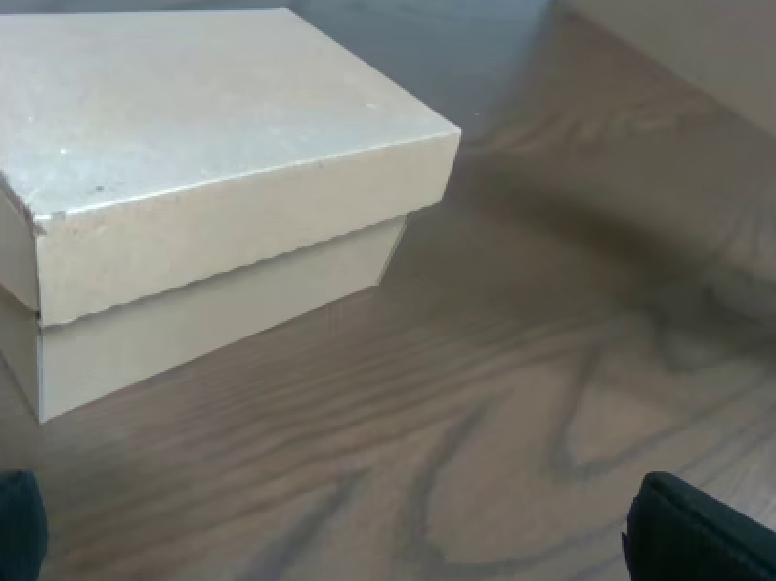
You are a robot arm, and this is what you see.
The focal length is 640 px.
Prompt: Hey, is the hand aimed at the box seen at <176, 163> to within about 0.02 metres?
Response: No.

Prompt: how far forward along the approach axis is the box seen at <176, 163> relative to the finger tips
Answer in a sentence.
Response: The approach-axis offset between the TCP and the box seen at <176, 163> is 0.138 metres.

